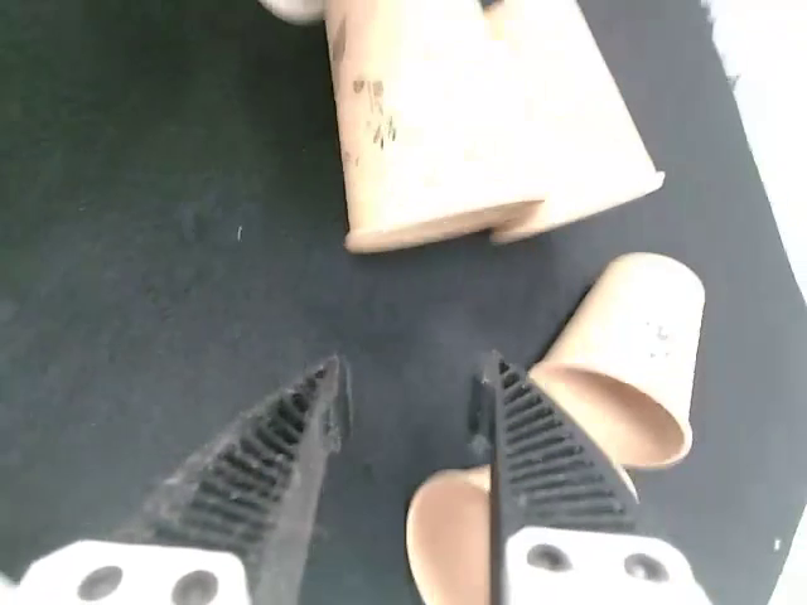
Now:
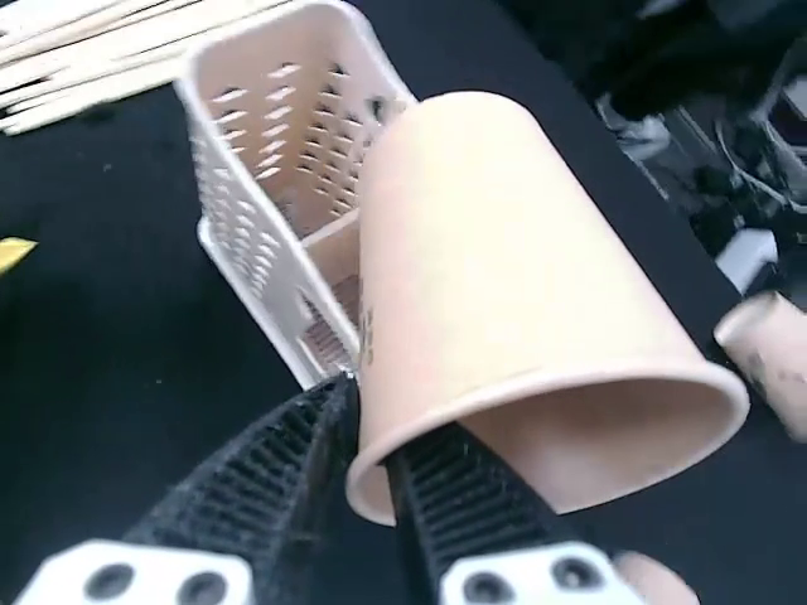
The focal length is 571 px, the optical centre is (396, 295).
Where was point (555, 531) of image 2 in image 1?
on the gripper
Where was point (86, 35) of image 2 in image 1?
out of view
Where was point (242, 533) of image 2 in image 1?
on the gripper
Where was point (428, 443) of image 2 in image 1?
on the gripper
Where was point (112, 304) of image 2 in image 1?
out of view
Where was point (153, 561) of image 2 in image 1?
on the gripper
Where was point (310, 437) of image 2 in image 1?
on the gripper
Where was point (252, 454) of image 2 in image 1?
on the gripper
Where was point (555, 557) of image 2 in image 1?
on the gripper
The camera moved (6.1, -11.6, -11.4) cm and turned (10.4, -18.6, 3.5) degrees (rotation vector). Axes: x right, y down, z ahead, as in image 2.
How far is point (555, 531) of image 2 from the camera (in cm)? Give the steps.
Same point in image 1: it moves with the camera, so can't triangulate
Depth ≈ 8.6 cm
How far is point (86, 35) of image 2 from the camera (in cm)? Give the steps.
Same point in image 1: out of view, so can't triangulate
Depth ≈ 35.4 cm
